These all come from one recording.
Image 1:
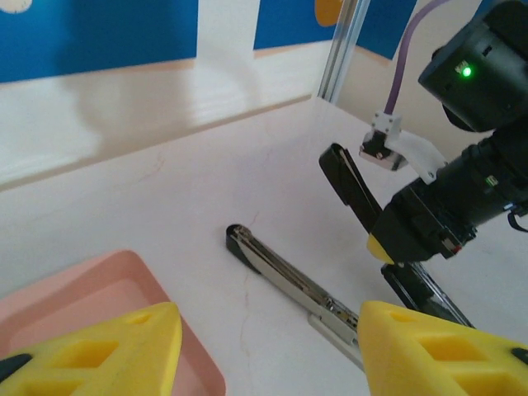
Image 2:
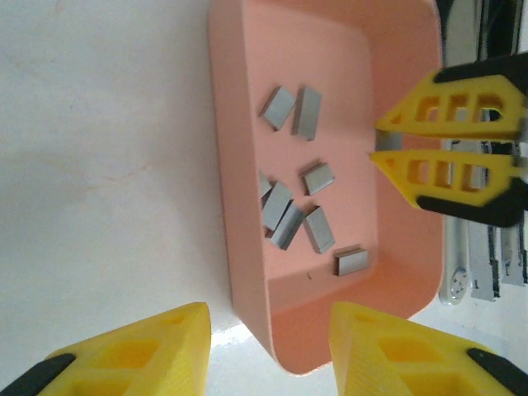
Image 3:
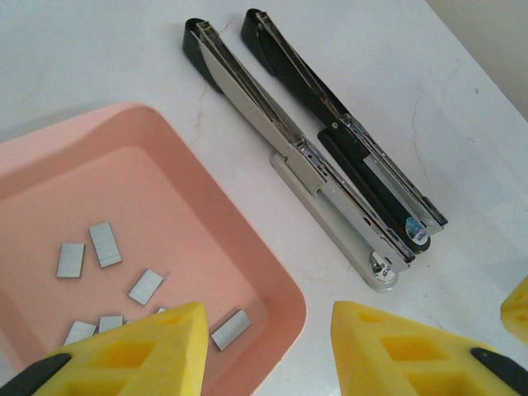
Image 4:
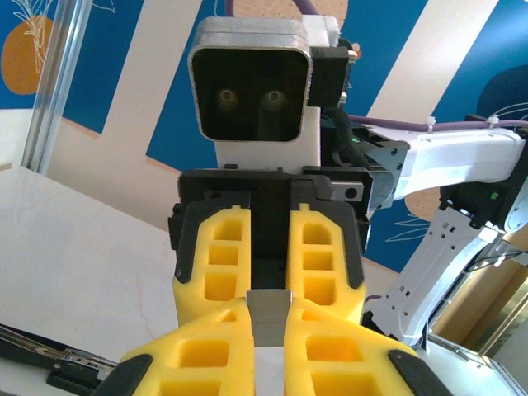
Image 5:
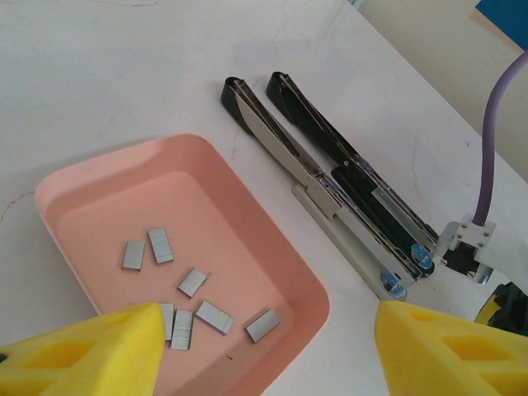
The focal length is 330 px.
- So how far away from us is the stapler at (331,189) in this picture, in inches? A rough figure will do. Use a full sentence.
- The stapler at (331,189) is at a depth of 12 inches.
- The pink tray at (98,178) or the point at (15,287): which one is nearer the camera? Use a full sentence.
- The nearer to the camera, of the pink tray at (98,178) and the point at (15,287), is the point at (15,287).
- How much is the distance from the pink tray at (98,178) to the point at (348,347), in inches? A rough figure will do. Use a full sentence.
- Measured point to point, the pink tray at (98,178) and the point at (348,347) are 9 inches apart.
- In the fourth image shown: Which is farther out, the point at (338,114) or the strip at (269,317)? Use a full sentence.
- In terms of distance to the camera, between the point at (338,114) and the strip at (269,317) the larger belongs to the point at (338,114).
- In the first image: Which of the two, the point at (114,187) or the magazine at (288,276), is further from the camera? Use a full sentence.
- Of the point at (114,187) and the magazine at (288,276), the camera is farther from the point at (114,187).
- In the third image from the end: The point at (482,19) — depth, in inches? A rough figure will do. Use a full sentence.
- The distance from the camera to the point at (482,19) comes out to 22 inches.
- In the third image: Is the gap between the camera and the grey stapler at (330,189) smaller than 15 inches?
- Yes.
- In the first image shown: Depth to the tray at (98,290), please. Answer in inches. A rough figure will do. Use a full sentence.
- The image puts the tray at (98,290) at a depth of 13 inches.
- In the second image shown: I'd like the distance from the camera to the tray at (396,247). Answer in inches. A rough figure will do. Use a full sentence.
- The depth of the tray at (396,247) is 9 inches.
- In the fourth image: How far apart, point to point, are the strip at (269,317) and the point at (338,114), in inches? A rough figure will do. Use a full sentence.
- From the strip at (269,317) to the point at (338,114) it is 7 inches.
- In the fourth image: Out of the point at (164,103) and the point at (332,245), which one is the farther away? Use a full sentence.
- Of the point at (164,103) and the point at (332,245), the one sitting further away is the point at (164,103).
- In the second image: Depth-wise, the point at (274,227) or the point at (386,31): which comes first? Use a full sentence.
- Looking at the point at (274,227) and the point at (386,31), what sits nearer the lens is the point at (274,227).
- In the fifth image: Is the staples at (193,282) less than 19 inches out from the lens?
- Yes.
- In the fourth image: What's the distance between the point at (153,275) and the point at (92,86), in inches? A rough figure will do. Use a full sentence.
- The point at (153,275) and the point at (92,86) are 18 inches apart.
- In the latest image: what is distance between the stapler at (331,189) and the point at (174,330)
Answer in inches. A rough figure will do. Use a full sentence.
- In the real scene, the stapler at (331,189) and the point at (174,330) are separated by 7 inches, point to point.
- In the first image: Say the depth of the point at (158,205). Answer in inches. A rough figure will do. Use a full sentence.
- Looking through the camera, the point at (158,205) is about 17 inches away.
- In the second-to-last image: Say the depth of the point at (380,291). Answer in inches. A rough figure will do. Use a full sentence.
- The point at (380,291) has a depth from the camera of 32 inches.
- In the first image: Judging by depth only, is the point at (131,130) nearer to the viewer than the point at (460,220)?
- No.
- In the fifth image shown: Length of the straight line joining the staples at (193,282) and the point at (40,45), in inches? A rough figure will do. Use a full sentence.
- Measured point to point, the staples at (193,282) and the point at (40,45) are 11 inches apart.
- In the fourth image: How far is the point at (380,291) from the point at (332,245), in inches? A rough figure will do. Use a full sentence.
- The 3D distance between the point at (380,291) and the point at (332,245) comes to 30 inches.
